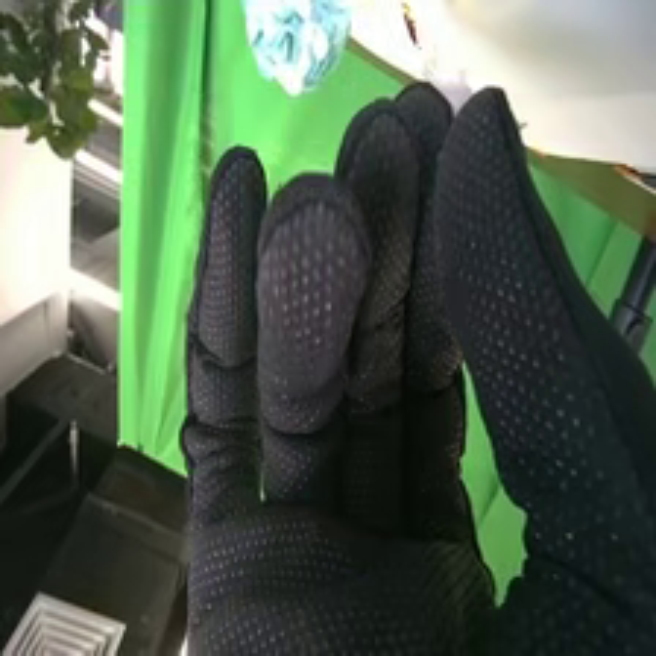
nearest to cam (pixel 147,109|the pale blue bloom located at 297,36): the pale blue bloom located at 297,36
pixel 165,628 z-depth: 1.69 m
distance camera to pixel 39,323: 2.86 m
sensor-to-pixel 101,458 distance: 2.27 m
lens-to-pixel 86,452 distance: 2.29 m
